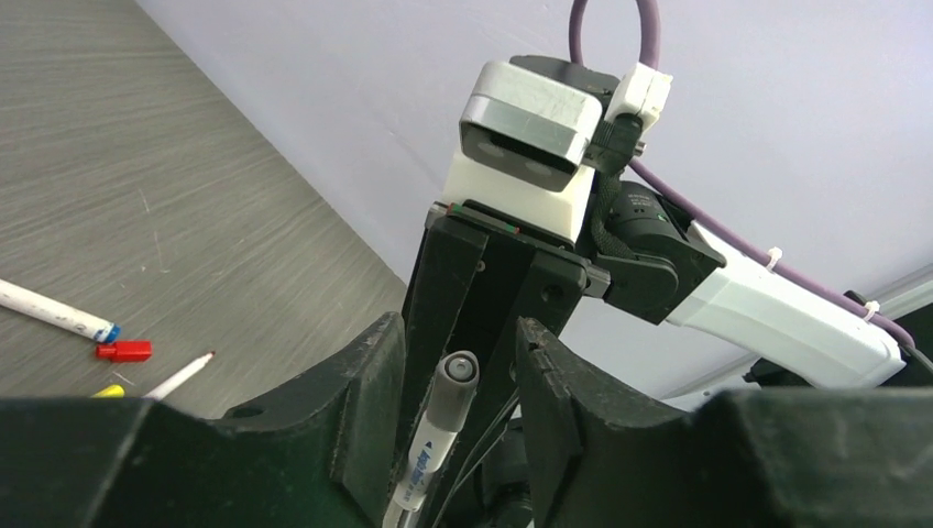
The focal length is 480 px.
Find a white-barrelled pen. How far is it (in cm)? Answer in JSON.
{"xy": [199, 363], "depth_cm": 39.1}
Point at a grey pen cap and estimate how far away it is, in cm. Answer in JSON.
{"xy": [458, 367], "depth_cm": 14.5}
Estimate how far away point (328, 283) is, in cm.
58.2
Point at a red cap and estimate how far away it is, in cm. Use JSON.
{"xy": [124, 351], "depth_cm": 34.7}
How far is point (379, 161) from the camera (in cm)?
66.3
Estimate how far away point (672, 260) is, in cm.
26.8
